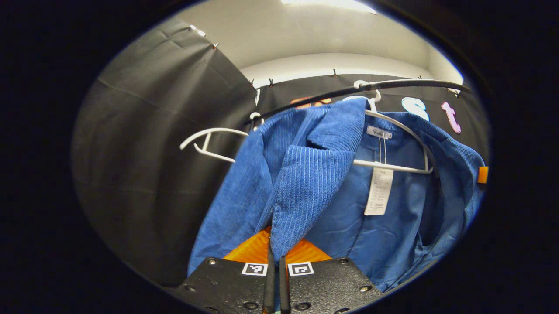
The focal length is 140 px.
Can you tell how far the blue corduroy jacket located at 305,183 is from the camera in inches? Leave out the unit.
4.5
By what amount is the point at 281,84 deeper than the point at 188,237 in inches? Leave out the unit.
21.4
How far from the camera would you say the point at 273,100 is in inches? Leave out the unit.
39.7
Give me the depth of the point at 320,62. Measure in inches. Leave out the unit.
60.1
Nearer to camera: the point at 229,107, or the point at 200,217?
point at 200,217
what depth is the point at 303,96 at
Measure in inches. Leave out the unit.
34.7
How much is the distance from the blue corduroy jacket located at 305,183 to the point at 281,84 in inches? Leave out the unit.
46.1
